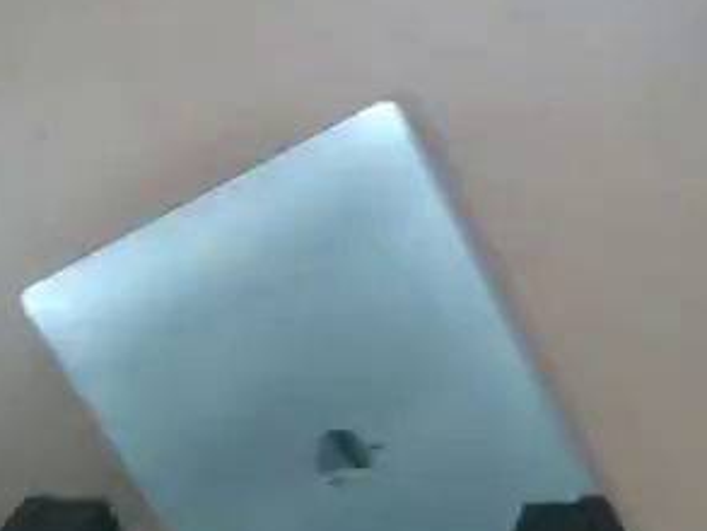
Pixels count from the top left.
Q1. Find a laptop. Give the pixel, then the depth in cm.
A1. (300, 411), 49.2 cm

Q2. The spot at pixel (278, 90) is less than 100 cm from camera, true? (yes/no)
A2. Yes

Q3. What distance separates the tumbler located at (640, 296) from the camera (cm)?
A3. This photo doesn't show any tumbler.

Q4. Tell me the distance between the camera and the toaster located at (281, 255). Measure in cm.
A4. I don't see the toaster anywhere in the frame.

